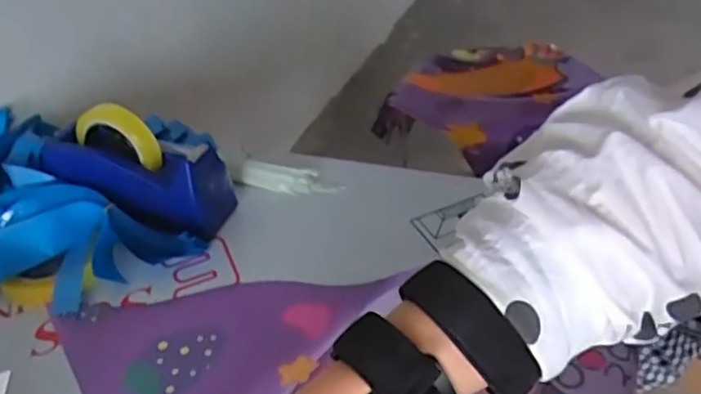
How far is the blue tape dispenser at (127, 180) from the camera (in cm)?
71.0
